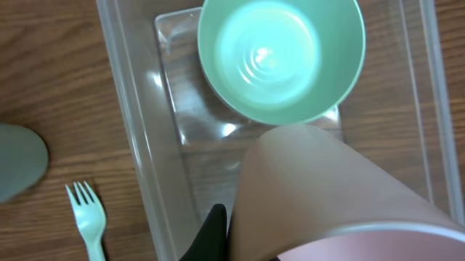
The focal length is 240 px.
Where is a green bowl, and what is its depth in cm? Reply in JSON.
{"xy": [281, 47], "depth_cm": 20.9}
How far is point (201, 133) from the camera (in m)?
0.225
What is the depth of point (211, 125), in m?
0.226
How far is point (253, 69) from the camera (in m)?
0.207
